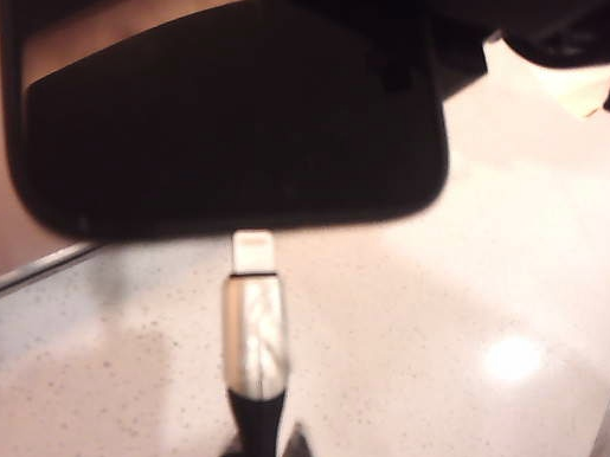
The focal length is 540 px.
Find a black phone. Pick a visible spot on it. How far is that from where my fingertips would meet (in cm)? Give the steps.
Where the fingertips would meet: pixel (268, 444), depth ≈ 9.5 cm
Black phone: pixel (249, 111), depth ≈ 9.2 cm
Forward = object depth - fingertip depth = 9.2 - 9.5 = -0.3 cm
Right of the fingertips ≈ -0.3 cm
Down from the fingertips ≈ -5.8 cm
Total distance = √(forward² + right² + down²) = √((-0.3)² + (-0.3)² + (-5.8)²) = 5.8 cm
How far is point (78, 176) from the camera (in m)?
0.081
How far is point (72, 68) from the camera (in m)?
0.083
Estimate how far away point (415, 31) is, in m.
0.109
